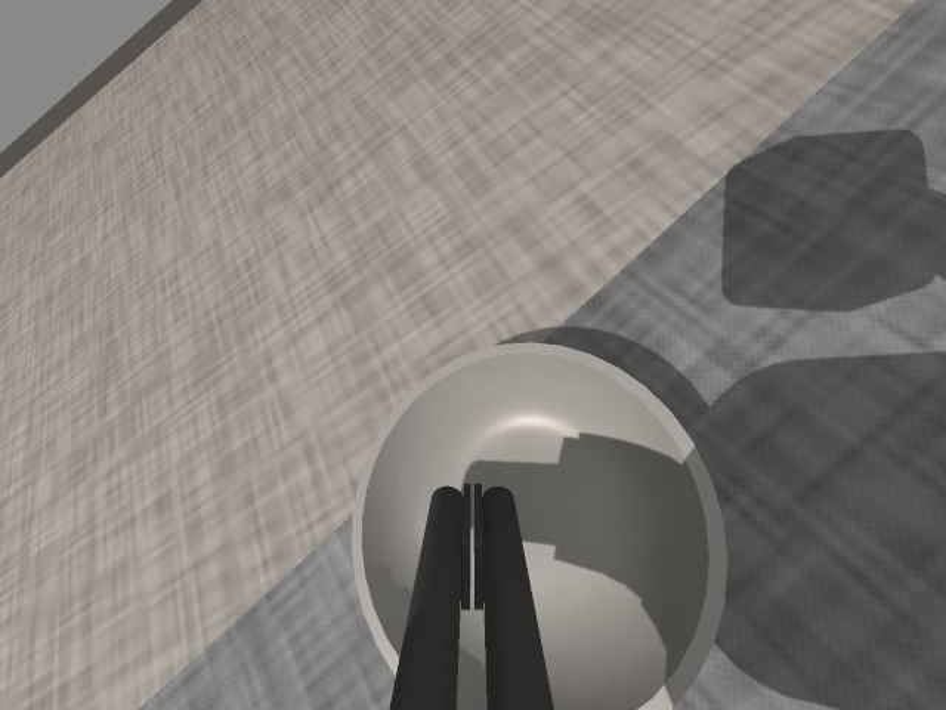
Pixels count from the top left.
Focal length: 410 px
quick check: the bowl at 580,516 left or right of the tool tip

right

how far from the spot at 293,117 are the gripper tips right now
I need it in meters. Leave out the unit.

0.230

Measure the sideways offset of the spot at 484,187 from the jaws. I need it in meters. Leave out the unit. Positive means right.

0.004

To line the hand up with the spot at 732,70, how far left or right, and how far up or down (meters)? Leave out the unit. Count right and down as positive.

[0.087, -0.130]

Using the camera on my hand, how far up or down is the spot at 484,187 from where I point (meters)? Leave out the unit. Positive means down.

-0.096

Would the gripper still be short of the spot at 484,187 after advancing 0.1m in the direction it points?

nope

